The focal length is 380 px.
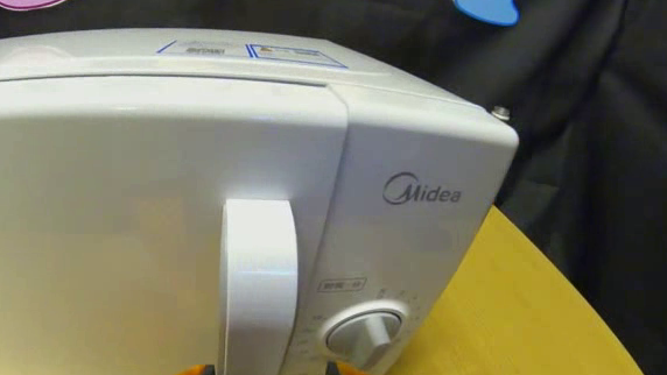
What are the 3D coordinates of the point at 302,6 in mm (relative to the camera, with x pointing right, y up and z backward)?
(-35, 314, -506)

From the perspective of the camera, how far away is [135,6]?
1.498ft

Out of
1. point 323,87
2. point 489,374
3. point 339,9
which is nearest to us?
point 323,87

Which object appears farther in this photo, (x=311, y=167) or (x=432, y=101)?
(x=432, y=101)

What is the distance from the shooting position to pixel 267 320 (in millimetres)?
102

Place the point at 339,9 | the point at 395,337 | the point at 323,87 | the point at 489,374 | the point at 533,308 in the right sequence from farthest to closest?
1. the point at 339,9
2. the point at 533,308
3. the point at 489,374
4. the point at 395,337
5. the point at 323,87

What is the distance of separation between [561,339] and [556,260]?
609 millimetres

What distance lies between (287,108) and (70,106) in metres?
0.064

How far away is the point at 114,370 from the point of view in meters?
0.150

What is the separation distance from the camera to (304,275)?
0.138 m

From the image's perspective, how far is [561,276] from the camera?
45.5 cm

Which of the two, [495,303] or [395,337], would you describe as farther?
[495,303]

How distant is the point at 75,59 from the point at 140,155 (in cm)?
7.1

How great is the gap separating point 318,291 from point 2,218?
0.418 ft

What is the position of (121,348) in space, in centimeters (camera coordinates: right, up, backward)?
(-9.8, -8.7, -14.0)

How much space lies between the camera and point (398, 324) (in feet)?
0.537

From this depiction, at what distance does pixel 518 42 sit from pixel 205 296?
665 mm

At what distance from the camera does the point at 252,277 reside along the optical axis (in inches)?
3.90

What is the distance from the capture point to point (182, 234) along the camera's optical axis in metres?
0.114

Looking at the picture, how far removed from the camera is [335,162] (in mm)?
115

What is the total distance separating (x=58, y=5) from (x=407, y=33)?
578 millimetres

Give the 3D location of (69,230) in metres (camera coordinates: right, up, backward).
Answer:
(-0.089, -0.015, -0.102)

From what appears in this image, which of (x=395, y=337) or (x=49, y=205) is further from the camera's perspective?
(x=395, y=337)
